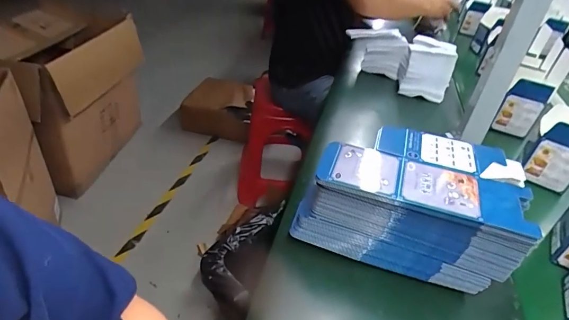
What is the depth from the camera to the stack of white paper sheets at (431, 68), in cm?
90.6
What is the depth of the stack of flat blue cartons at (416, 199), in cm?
49.9
